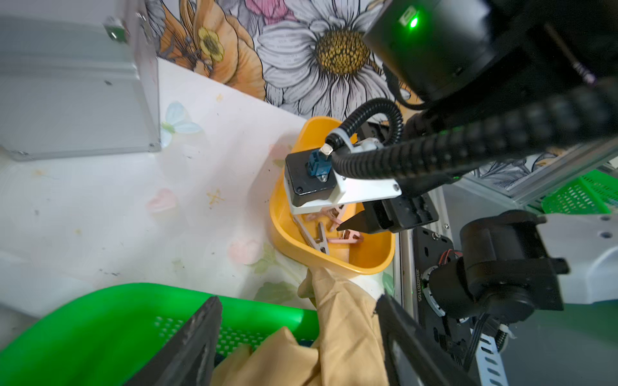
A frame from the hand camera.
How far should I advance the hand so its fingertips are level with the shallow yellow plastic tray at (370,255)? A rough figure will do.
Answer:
6 inches
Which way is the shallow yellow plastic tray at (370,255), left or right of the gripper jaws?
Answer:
Right
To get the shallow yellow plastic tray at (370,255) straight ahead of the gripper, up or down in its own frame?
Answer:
Down
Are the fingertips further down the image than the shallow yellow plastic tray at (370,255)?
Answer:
Yes
